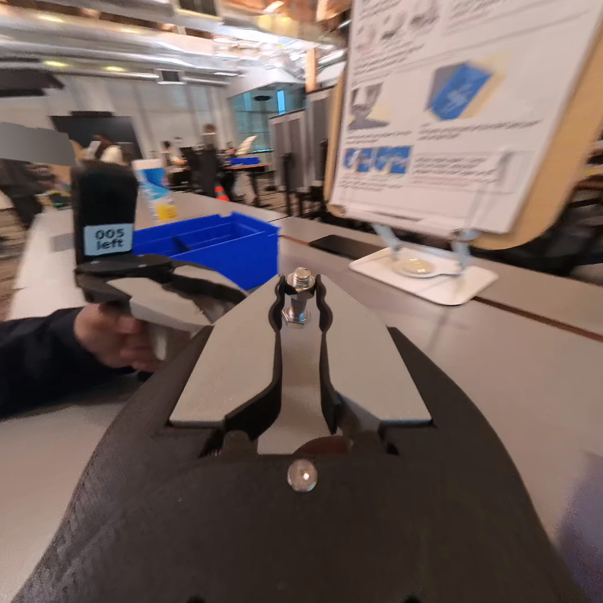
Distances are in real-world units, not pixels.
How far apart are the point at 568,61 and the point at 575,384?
30.5 cm

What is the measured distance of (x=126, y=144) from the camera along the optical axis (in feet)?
13.522

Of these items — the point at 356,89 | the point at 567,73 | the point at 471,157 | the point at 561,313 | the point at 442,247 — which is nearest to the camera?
the point at 567,73

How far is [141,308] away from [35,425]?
221 millimetres

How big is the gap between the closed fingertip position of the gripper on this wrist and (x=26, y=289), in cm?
70.1

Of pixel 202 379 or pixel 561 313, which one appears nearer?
pixel 202 379

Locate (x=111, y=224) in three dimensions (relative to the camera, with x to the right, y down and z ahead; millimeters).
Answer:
(-172, -70, 229)

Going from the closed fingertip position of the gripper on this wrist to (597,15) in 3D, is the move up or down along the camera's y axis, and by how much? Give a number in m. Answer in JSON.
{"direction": "up", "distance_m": 0.221}

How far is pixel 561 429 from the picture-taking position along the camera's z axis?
0.223 m

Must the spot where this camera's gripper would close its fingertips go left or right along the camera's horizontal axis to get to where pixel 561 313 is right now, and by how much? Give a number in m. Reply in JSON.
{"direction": "right", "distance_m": 0.368}

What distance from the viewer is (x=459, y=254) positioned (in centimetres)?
41.1

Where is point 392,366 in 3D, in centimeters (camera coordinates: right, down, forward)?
(2.8, 2.0, 7.9)

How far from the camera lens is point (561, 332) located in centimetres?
32.5

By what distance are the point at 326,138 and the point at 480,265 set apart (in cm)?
71.9

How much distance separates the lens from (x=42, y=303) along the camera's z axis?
48.0cm

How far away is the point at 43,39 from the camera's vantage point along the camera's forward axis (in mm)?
3862

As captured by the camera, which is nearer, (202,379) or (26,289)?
(202,379)

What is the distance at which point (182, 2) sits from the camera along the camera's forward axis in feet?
11.118

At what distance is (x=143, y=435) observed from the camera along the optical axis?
60 mm

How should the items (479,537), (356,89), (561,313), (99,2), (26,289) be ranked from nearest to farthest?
1. (479,537)
2. (561,313)
3. (356,89)
4. (26,289)
5. (99,2)

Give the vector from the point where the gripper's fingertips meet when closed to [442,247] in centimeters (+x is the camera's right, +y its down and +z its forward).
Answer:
(143.5, -53.4, 242.5)

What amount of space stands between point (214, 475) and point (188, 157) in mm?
4882

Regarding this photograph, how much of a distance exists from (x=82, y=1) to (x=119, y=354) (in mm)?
5100

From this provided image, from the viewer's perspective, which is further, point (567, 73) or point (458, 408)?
point (567, 73)

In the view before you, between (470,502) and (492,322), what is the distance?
1.266 ft

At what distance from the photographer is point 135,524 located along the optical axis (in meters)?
0.043

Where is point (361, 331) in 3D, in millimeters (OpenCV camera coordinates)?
(22, 11, 93)
